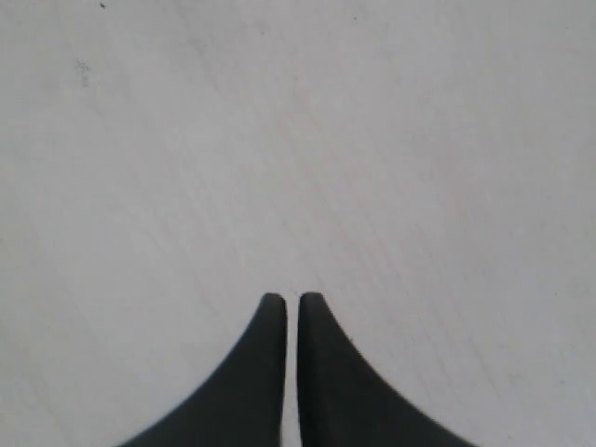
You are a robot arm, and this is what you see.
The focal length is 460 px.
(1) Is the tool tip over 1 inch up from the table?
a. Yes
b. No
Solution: a
